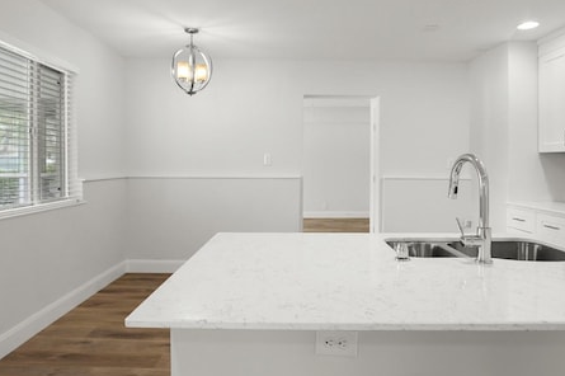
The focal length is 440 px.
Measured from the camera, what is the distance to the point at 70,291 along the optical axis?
12.3 ft

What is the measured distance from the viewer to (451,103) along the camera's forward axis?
5.02 meters

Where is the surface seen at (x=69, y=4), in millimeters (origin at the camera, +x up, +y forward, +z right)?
(1347, 3222, -1561)

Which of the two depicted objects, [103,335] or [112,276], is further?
[112,276]

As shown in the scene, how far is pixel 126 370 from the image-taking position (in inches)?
105

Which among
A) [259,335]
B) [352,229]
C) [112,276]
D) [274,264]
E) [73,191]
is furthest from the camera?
[352,229]

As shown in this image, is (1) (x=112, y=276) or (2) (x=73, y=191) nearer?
(2) (x=73, y=191)

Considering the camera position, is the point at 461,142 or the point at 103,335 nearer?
the point at 103,335

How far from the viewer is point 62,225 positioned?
357 centimetres

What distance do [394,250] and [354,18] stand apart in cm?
234

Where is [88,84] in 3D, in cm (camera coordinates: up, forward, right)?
(94, 403, -176)

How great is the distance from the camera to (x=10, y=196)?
305 cm

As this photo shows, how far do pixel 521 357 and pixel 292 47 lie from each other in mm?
3752

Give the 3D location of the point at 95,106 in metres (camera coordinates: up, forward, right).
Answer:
(0.78, 4.20, -1.76)

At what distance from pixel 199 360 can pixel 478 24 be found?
3.48m

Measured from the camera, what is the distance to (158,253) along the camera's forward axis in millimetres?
5018

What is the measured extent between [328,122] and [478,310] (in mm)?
7878

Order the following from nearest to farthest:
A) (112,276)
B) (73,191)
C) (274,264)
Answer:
(274,264), (73,191), (112,276)

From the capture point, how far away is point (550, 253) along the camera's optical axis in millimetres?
1891

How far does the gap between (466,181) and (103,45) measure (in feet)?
13.6

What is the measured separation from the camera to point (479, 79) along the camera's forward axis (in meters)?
4.73

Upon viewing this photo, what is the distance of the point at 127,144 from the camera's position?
4.99 metres

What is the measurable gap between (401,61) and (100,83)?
322 centimetres
